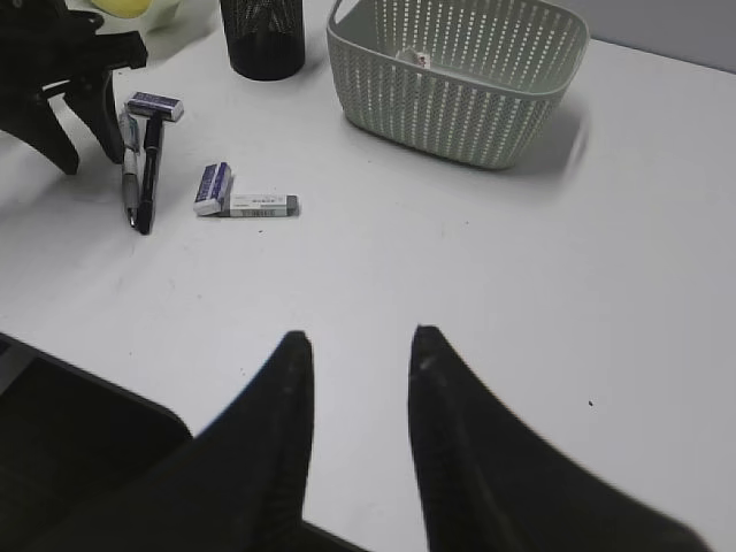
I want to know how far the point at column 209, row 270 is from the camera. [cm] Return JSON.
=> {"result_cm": 41.3}
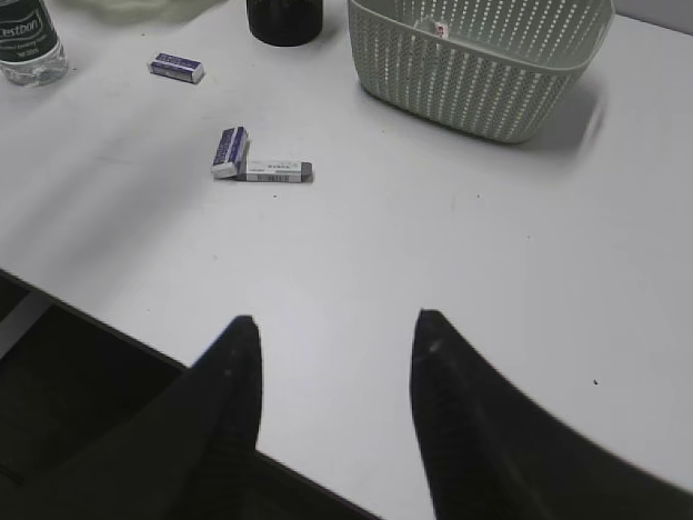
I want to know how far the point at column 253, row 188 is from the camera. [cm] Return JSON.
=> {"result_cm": 43.7}
